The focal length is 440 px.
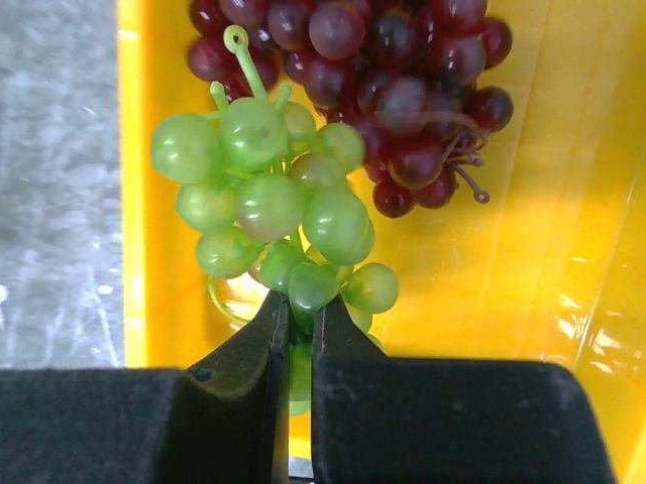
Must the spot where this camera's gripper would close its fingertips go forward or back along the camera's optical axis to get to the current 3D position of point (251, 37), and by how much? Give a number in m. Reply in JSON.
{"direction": "forward", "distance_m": 0.036}

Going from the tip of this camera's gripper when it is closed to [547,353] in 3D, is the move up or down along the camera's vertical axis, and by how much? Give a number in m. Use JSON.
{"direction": "down", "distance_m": 0.045}

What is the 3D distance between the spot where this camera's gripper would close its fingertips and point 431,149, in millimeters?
73

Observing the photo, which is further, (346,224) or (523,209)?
(523,209)

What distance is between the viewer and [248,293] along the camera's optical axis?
0.261 m

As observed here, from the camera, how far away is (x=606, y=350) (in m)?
0.220

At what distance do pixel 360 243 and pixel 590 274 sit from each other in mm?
168

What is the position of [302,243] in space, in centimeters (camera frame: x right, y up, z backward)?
(-0.6, 0.0, -13.5)

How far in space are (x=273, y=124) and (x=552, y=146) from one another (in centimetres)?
16.1

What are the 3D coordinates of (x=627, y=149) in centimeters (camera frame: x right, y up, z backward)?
(14.8, 4.5, -20.9)

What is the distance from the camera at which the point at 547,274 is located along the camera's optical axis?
0.763 ft

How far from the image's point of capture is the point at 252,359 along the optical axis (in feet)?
0.269

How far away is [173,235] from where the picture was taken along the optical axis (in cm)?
21.2

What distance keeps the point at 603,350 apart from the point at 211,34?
245mm

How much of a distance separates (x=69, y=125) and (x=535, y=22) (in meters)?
0.253

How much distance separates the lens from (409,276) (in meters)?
0.245

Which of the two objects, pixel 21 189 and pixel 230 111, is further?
pixel 21 189

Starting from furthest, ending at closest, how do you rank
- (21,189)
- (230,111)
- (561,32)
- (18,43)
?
1. (21,189)
2. (18,43)
3. (561,32)
4. (230,111)

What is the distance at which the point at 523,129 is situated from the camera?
8.45 inches

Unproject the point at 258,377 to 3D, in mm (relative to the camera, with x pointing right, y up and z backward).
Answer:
(-10, -22, -70)

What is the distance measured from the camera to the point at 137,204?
0.621ft

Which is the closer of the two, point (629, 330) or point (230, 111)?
point (230, 111)

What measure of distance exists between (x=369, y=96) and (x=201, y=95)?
91 millimetres

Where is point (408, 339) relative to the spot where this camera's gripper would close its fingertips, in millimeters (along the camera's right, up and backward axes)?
(54, -39, -106)

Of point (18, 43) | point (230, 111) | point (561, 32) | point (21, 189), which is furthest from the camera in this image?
point (21, 189)

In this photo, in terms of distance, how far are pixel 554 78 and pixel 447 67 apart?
0.261 ft

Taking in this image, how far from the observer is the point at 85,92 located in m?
0.244
